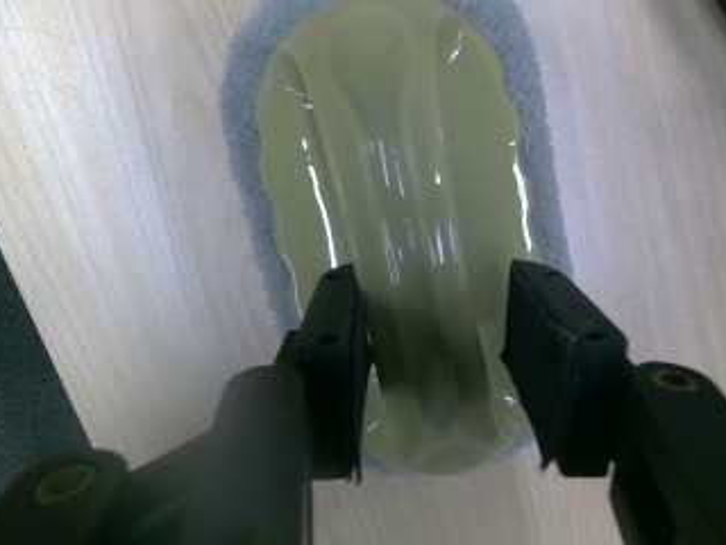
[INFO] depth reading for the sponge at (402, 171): 3.6in
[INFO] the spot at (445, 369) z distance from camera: 4.0in
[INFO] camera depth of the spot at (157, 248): 6.1in
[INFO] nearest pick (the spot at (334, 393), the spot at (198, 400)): the spot at (334, 393)
